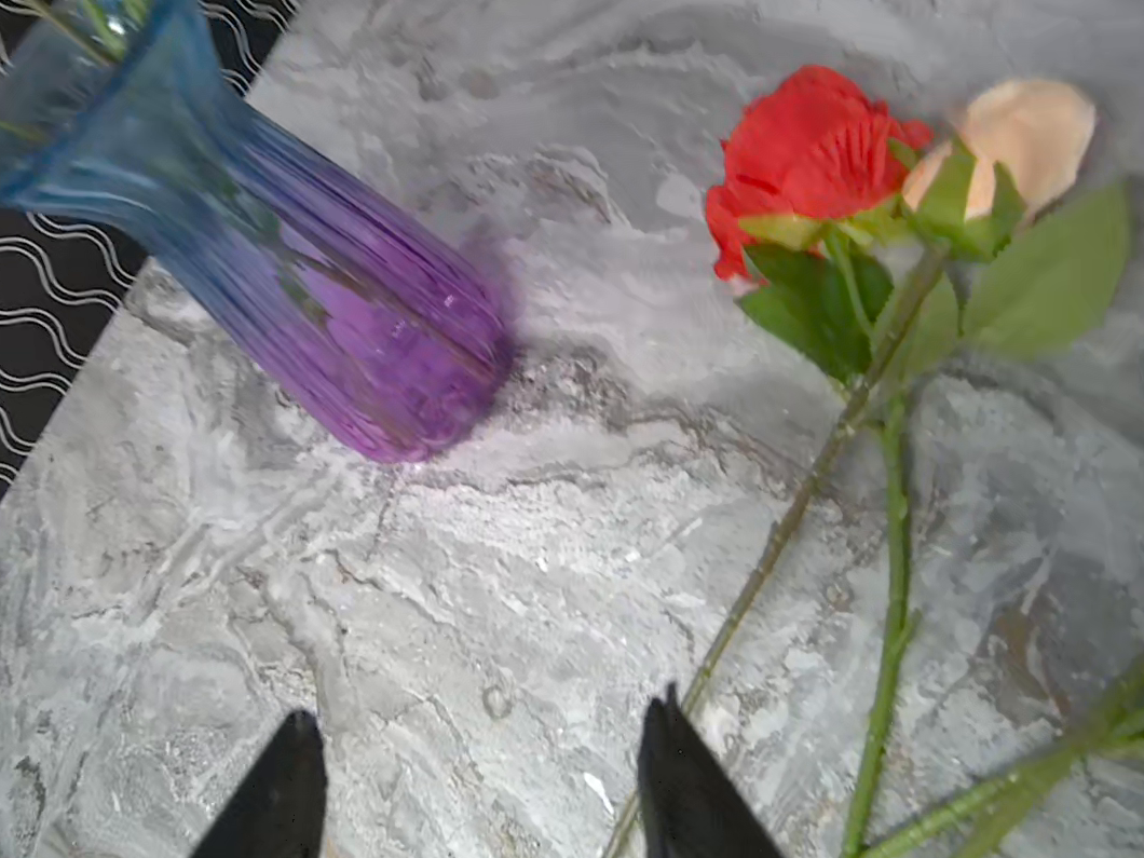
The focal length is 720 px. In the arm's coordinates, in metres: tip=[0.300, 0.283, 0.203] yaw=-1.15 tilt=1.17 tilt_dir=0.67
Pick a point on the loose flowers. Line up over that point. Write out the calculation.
Loose flowers: pixel (793, 155)
Going straight down, the gripper lands at: (777, 835)
Offset right in the image ≈ 0.069 m
Offset up in the image ≈ 0.200 m
Image right, in the arm's axes = (cos(yaw), sin(yaw)) = (cos(-1.15), sin(-1.15)) = (0.408, -0.913)
Image up, in the arm's axes = (-sin(yaw), cos(yaw)) = (0.913, 0.408)
Move = offset right × image right + offset up × image up = 0.069 × (0.408, -0.913) + 0.200 × (0.913, 0.408) = (0.211, 0.019) m
Goal = tip + move = (0.300, 0.283) + (0.211, 0.019) = (0.511, 0.302) m
Length of the move = √(0.211² + 0.019²) = 0.212 m
Lined up before moving (within 0.02 m)? 0.212 ≥ 0.02, so no
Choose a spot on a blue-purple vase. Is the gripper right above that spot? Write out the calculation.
Blue-purple vase: pixel (254, 233)
Going straight down, the gripper lands at: (777, 835)
Offset right in the image ≈ -0.110 m
Offset up in the image ≈ 0.170 m
Image right, in the arm's axes = (cos(yaw), sin(yaw)) = (cos(-1.15), sin(-1.15)) = (0.408, -0.913)
Image up, in the arm's axes = (-sin(yaw), cos(yaw)) = (0.913, 0.408)
Move = offset right × image right + offset up × image up = -0.110 × (0.408, -0.913) + 0.170 × (0.913, 0.408) = (0.110, 0.170) m
Goal = tip + move = (0.300, 0.283) + (0.110, 0.170) = (0.410, 0.453) m
Length of the move = √(0.110² + 0.170²) = 0.202 m
Lined up (within 0.02 m)? 0.202 ≥ 0.02, so no
